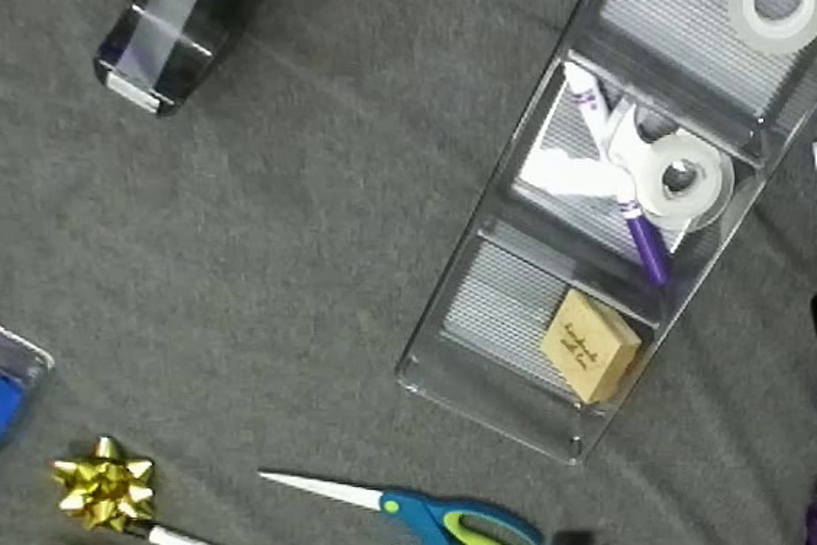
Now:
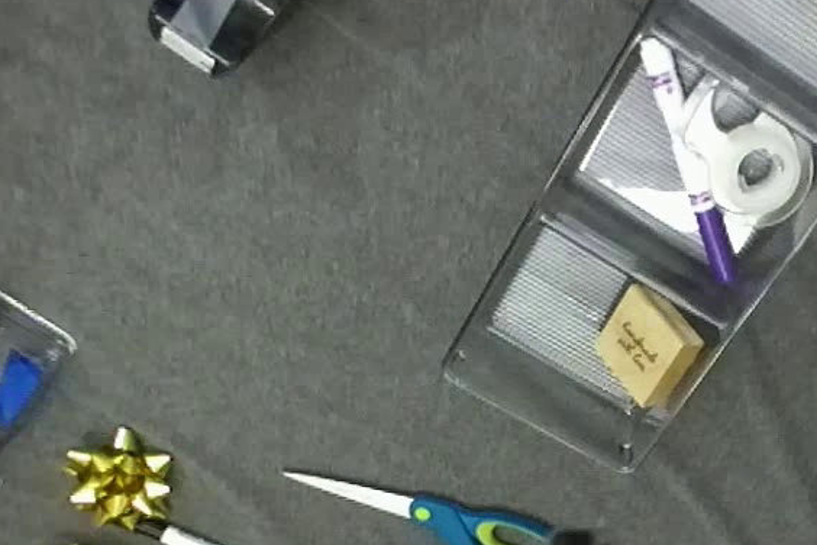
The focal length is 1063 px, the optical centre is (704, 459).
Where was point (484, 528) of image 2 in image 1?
[451, 517]
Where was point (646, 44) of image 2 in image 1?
[568, 65]
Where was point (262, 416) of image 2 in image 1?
[235, 421]
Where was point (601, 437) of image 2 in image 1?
[554, 428]
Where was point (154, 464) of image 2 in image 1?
[136, 470]
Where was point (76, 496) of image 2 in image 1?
[64, 503]
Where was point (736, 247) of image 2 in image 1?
[669, 248]
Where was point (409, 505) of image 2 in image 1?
[378, 498]
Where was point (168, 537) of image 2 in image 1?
[155, 536]
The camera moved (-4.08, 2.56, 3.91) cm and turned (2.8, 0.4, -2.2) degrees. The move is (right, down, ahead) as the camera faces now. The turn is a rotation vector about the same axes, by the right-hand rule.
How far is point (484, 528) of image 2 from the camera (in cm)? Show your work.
Same point in image 1: (451, 517)
Lens distortion: small
With the camera's turn undone = (451, 517) rotated by (-2.8, -0.4, 2.2) degrees = (439, 559)
Shift in x = 439 − 484 = -45 px
Pixels from centre = 439 − 704 = -265 px
Depth = (focal length × move right − pixels from centre × move ahead) / shift = (1063 × (-4.08) − (-265) × 3.91) / (-45) = (-4337.04 − (-1036.15)) / (-45) = -3300.89 / (-45) = 73.4 cm
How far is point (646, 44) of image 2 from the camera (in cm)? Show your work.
Same point in image 1: (568, 65)
Lens distortion: small
With the camera's turn undone = (568, 65) rotated by (-2.8, -0.4, 2.2) degrees = (577, 118)
Shift in y = 118 − 44 = 74 px
Pixels from centre = 118 − 459 = -341 px
Depth = (focal length × move down − pixels from centre × move ahead) / shift = (1063 × 2.56 − (-341) × 3.91) / 74 = (2721.28 − (-1333.31)) / 74 = 4054.59 / 74 = 54.8 cm
